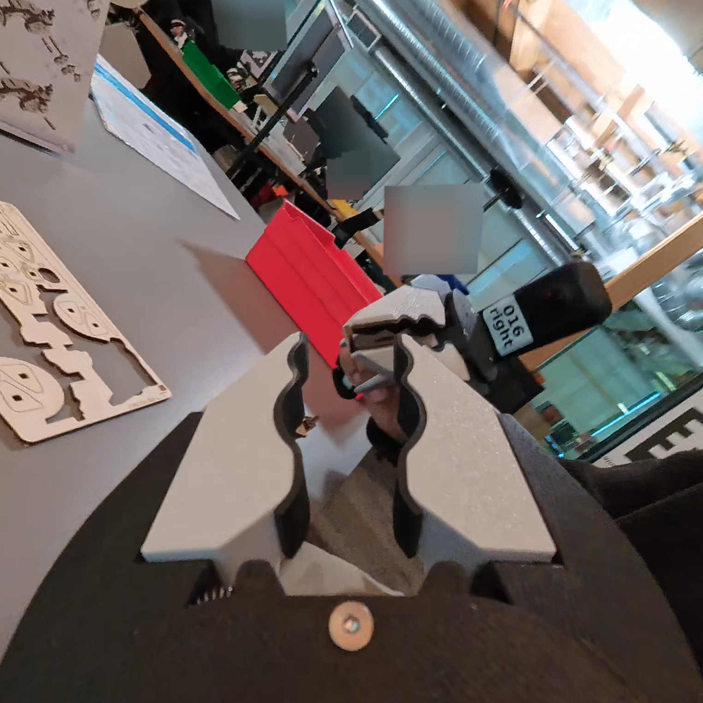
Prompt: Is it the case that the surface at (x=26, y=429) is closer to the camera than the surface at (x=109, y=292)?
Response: yes

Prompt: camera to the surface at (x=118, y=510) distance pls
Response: roughly 0.068m

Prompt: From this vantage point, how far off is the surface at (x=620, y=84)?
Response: roughly 3.236m

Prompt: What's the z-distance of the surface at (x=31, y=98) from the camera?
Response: roughly 0.312m

